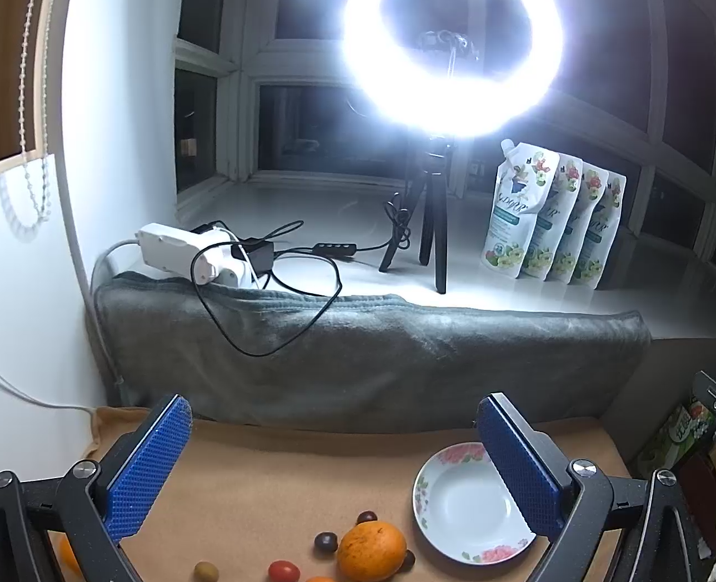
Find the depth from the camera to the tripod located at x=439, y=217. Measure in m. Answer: 0.437 m
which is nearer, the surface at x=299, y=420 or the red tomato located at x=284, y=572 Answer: the red tomato located at x=284, y=572
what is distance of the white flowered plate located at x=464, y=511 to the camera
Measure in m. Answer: 0.349 m
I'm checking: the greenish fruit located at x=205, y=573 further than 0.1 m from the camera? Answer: yep
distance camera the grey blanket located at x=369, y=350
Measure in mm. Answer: 378 mm
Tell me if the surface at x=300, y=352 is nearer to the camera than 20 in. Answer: yep
